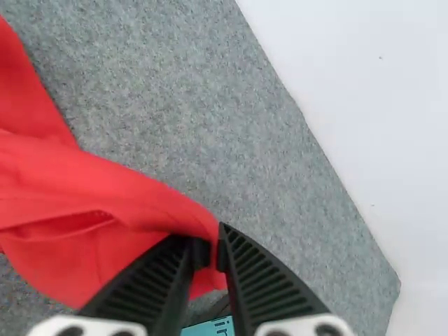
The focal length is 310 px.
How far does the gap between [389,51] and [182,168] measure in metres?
0.284

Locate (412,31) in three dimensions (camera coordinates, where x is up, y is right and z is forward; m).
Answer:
(0.155, 0.205, 0.356)

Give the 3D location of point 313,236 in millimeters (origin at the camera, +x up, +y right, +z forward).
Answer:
(-98, 119, 458)

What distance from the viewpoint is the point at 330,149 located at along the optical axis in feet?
1.666

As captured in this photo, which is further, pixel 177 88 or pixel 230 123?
pixel 230 123

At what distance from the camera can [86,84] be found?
0.896ft

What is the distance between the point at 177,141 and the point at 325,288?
31.0cm

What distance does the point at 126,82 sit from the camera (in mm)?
297

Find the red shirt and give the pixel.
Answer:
(77, 223)

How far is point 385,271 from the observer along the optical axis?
0.586 meters

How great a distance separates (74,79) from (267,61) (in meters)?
0.258

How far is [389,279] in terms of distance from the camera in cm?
59.3

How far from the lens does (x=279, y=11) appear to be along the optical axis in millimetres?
428

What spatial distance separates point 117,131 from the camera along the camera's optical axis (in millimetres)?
287

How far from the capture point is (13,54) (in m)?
0.215

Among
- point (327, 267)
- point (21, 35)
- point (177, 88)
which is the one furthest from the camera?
point (327, 267)

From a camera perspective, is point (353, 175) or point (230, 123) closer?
point (230, 123)

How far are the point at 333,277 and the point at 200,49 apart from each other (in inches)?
14.73
